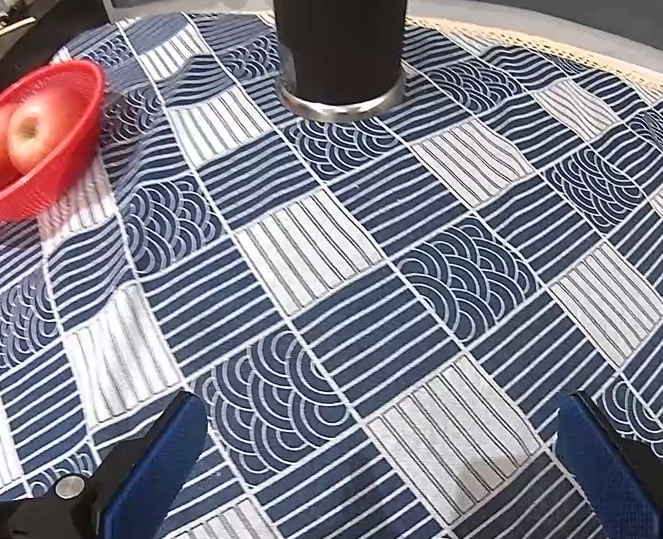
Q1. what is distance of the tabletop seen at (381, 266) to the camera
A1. The camera is 27.0 centimeters from the tabletop seen at (381, 266).

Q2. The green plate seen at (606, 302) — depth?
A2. I don't see any green plate in this image.

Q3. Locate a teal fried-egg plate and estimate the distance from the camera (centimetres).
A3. I can't see the teal fried-egg plate here.

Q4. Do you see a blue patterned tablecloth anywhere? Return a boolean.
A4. True

